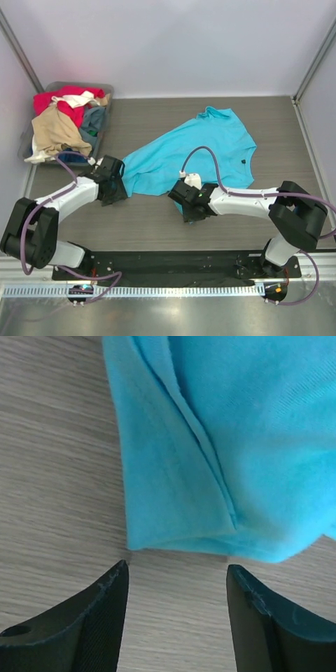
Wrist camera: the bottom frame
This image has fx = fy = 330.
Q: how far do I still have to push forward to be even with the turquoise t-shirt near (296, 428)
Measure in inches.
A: 0.6 inches forward.
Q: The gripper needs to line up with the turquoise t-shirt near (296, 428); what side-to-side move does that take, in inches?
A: About 1.6 inches to the right, I think.
